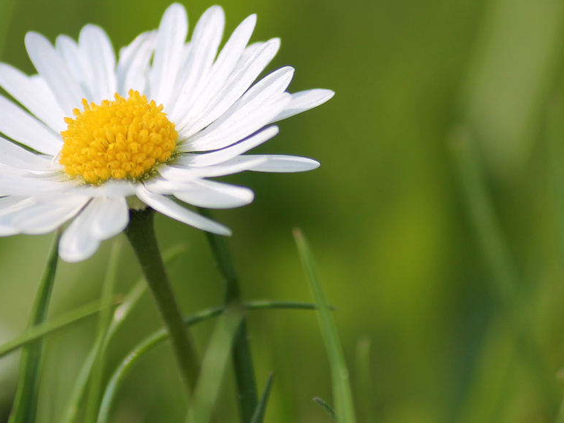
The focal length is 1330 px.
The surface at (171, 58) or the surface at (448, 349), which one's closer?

Pretty sure it's the surface at (171, 58).

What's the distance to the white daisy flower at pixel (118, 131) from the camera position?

It's about 77 mm away.

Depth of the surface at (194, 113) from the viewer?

Roughly 80 mm from the viewpoint.

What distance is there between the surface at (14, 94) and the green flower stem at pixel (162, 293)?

Straight line: 19 mm.

